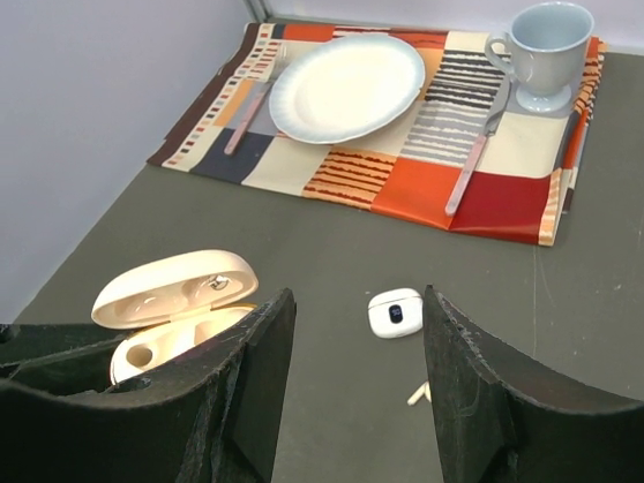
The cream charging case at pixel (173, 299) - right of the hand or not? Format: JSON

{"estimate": false}

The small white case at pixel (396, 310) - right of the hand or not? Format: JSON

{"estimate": true}

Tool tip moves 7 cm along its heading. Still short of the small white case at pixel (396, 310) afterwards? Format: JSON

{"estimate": true}

